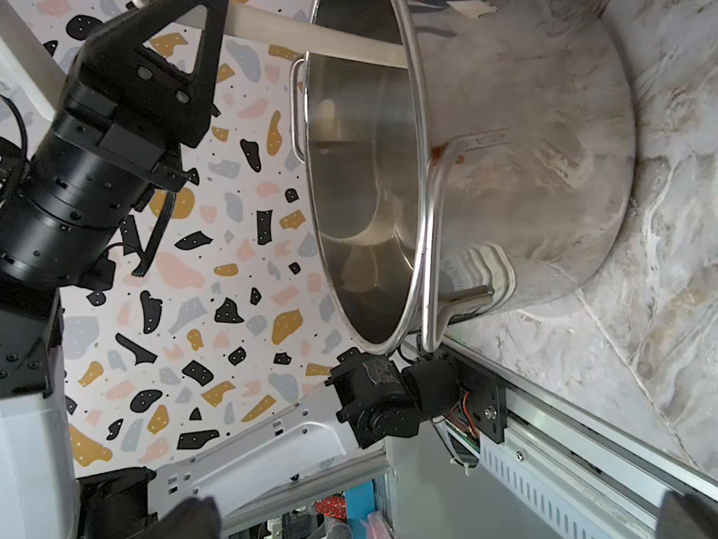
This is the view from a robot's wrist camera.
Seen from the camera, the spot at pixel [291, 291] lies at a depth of 0.832 m.
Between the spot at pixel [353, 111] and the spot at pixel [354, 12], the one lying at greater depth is the spot at pixel [353, 111].
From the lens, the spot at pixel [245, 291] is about 0.810 m away.
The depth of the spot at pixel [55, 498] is 0.415 m.
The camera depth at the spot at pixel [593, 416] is 0.364 m.
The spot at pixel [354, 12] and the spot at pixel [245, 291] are 0.521 m apart.
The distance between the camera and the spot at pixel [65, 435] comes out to 0.404 m.
